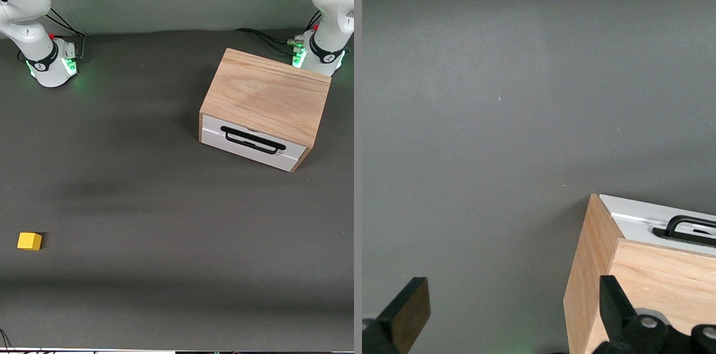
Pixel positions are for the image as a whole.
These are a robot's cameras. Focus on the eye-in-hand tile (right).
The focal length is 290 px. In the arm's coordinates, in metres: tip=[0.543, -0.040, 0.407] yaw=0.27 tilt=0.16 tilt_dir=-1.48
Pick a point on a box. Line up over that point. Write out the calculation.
Box: at (668, 303)
Going straight down, the gripper lands at: (534, 165)
Offset right in the image ≈ 0.188 m
Offset up in the image ≈ -0.162 m
Image right, in the arm's axes = (cos(yaw), sin(yaw)) = (cos(0.27), sin(0.27)) = (0.964, 0.267)
Image up, in the arm's axes = (-sin(yaw), cos(yaw)) = (-0.267, 0.964)
Move = offset right × image right + offset up × image up = 0.188 × (0.964, 0.267) + (-0.162) × (-0.267, 0.964) = (0.224, -0.106) m
Goal = tip + move = (0.543, -0.040) + (0.224, -0.106) = (0.767, -0.146) m
Length of the move = √(0.224² + (-0.106)²) = 0.248 m
Lined up before the move (within 0.02 m)? 0.248 ≥ 0.02, so no
